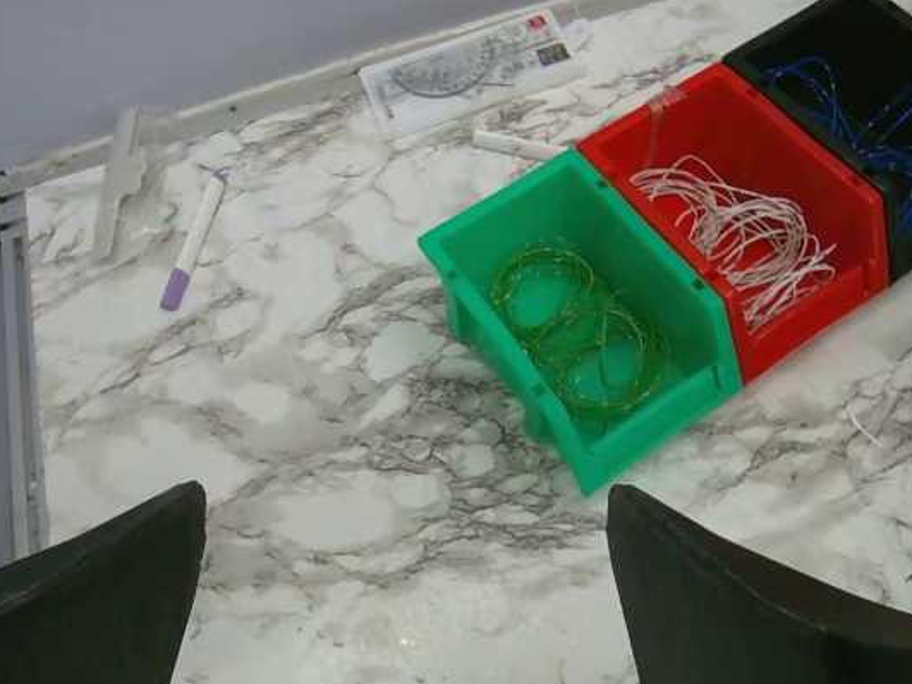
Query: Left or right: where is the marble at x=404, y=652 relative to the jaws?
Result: Confirmed: left.
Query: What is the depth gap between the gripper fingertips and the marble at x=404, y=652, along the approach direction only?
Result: 2.7 inches from the fingertips.
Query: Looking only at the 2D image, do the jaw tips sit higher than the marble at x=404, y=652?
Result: Yes.
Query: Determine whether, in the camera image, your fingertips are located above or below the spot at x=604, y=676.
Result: In the camera image, the fingertips are above the spot at x=604, y=676.
